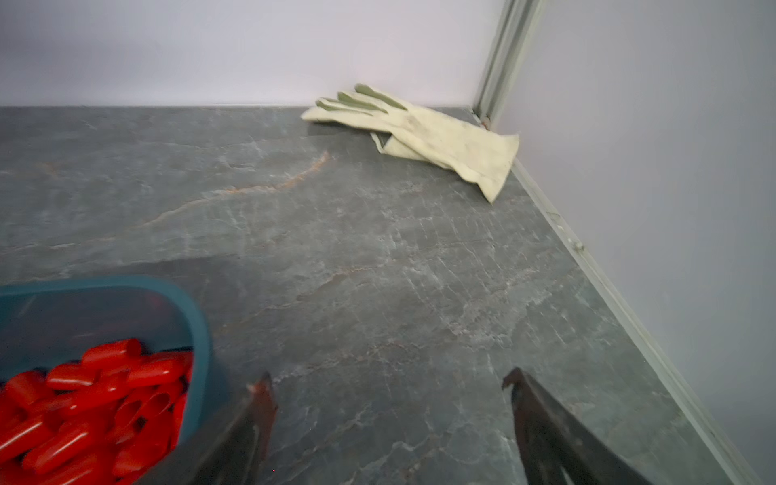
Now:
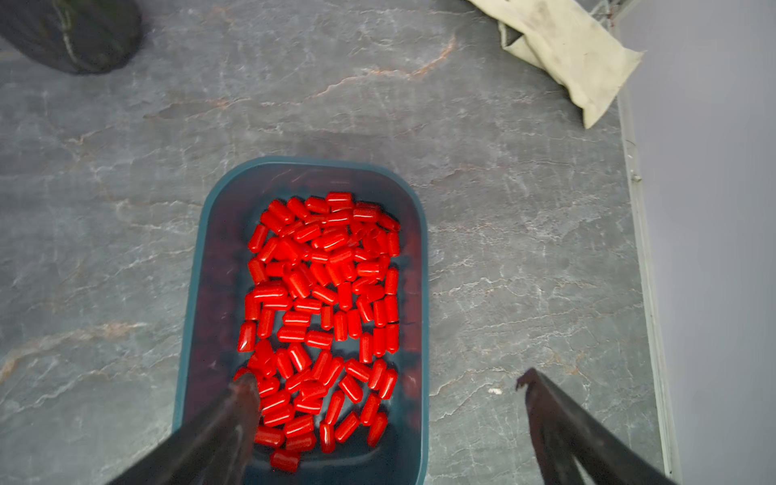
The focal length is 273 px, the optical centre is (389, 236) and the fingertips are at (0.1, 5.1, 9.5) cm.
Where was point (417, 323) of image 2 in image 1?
out of view
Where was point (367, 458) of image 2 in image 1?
out of view
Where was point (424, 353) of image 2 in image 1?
out of view
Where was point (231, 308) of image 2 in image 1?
out of view
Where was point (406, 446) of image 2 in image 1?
out of view
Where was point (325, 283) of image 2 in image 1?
out of view
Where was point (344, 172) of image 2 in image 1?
[101, 302]
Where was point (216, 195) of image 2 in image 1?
out of view
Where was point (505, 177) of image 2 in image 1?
[406, 270]
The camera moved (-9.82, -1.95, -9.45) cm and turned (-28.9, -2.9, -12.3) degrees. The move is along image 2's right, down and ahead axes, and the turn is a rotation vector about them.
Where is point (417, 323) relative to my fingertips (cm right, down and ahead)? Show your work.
Match in image 1: out of view, so can't triangulate
Depth ≈ 20.7 cm
Right of the camera ≈ 2.1 cm
Down from the camera ≈ 6.2 cm
From the fingertips = (right, down, depth) − fingertips = (2.1, 6.2, 20.7) − (0.1, 5.1, 9.5) = (2.0, 1.1, 11.2) cm
Between the fingers? no
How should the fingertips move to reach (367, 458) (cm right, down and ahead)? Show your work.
Match in image 1: out of view, so can't triangulate
Depth ≈ 22.9 cm
Right of the camera ≈ -1.9 cm
Down from the camera ≈ 17.5 cm
From the fingertips = (right, down, depth) − fingertips = (-1.9, 17.5, 22.9) − (0.1, 5.1, 9.5) = (-2.0, 12.4, 13.4) cm
Between the fingers? no
